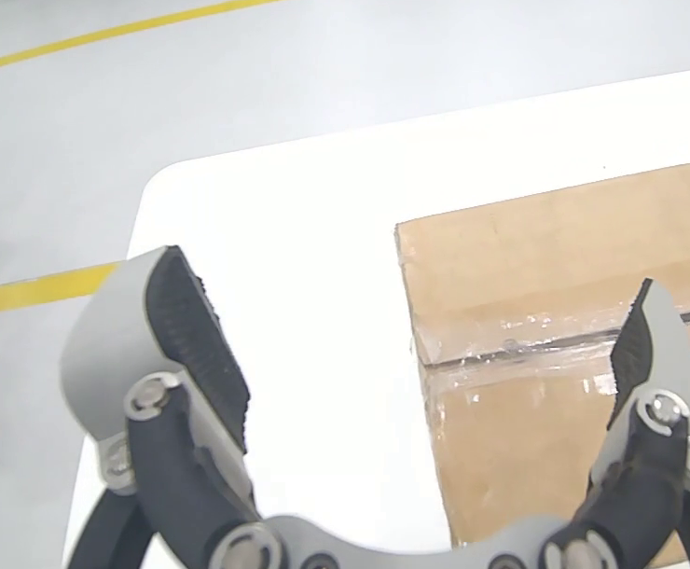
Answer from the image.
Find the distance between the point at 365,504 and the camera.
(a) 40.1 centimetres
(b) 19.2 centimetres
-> a
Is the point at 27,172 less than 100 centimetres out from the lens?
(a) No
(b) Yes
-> a
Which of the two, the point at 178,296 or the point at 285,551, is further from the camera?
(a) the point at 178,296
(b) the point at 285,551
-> a
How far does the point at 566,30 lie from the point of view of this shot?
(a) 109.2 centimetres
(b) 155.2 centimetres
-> b
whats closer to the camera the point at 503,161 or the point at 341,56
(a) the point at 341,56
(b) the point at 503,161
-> b
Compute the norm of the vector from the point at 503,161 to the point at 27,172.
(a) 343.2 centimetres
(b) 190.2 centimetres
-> b
